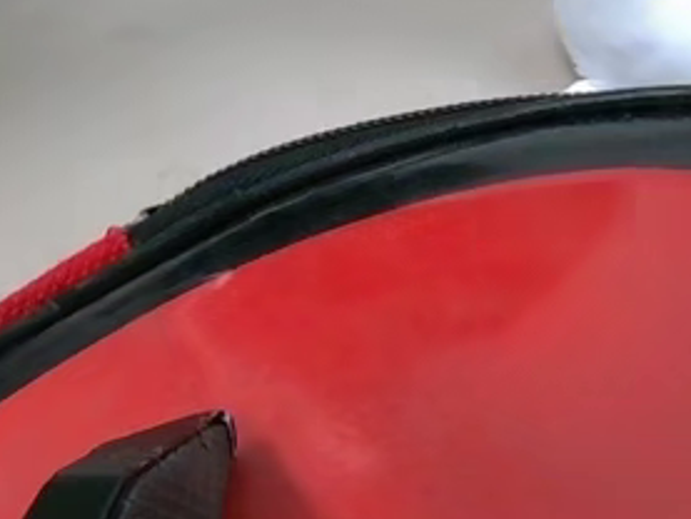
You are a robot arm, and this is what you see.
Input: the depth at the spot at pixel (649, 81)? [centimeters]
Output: 15.8 cm
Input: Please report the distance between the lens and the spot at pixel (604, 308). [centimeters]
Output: 11.2 cm
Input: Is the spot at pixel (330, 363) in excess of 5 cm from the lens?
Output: Yes
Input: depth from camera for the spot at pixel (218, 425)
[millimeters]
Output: 101 mm
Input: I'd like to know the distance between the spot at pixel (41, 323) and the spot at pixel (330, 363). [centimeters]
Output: 3.5 cm
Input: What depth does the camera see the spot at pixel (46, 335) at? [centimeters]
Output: 11.8 cm
